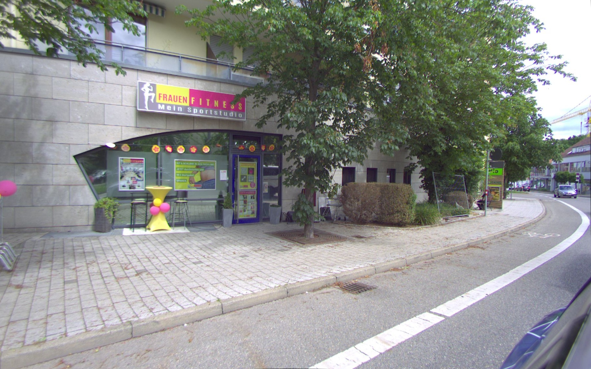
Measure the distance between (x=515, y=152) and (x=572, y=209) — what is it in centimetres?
1206

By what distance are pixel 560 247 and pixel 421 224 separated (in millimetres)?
4176

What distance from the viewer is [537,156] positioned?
2850 centimetres

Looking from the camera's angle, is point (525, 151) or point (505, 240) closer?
point (505, 240)

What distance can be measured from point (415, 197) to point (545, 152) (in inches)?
837

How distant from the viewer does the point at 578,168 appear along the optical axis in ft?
207

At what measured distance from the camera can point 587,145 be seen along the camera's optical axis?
59.5 m

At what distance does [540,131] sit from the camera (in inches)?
1108

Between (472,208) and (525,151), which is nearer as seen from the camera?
(472,208)

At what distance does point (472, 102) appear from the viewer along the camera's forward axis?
10796mm

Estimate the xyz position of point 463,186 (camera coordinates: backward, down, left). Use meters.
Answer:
(-16.91, 0.30, -9.49)

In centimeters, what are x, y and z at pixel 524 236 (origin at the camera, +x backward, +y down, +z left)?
(-928, 162, -708)

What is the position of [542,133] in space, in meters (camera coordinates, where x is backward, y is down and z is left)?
(-27.16, -4.06, -22.33)

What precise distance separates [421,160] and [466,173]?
550 cm

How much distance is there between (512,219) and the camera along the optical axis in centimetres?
1317

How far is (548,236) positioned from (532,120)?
24.7m

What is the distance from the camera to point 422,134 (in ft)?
42.5

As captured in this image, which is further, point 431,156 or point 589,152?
point 589,152

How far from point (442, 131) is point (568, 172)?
65.9 meters

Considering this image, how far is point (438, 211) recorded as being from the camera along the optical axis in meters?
11.9

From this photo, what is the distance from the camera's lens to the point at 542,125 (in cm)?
2929

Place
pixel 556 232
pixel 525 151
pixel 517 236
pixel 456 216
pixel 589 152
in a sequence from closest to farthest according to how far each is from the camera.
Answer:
pixel 517 236 < pixel 556 232 < pixel 456 216 < pixel 525 151 < pixel 589 152

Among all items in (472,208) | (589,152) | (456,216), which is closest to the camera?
(456,216)
